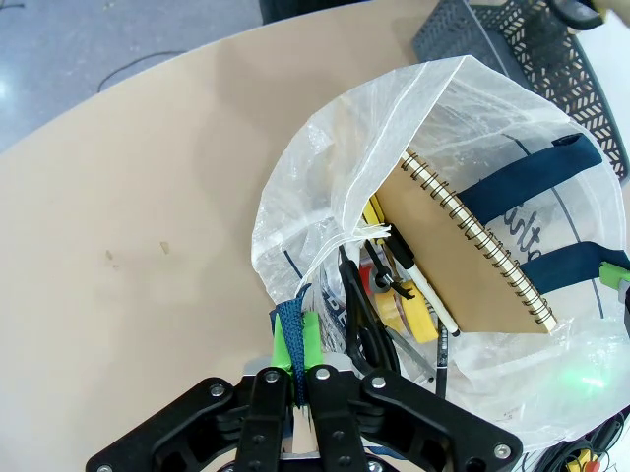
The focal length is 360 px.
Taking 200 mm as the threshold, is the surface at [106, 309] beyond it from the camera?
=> Yes.
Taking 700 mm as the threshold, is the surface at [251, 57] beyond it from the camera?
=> No.
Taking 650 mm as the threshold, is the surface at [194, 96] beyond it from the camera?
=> No.
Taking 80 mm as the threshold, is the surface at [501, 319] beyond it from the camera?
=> Yes.
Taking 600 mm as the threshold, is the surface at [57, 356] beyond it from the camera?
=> No.
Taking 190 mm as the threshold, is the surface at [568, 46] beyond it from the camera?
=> Yes.
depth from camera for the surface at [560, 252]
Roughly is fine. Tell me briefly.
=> Maybe 233 mm.
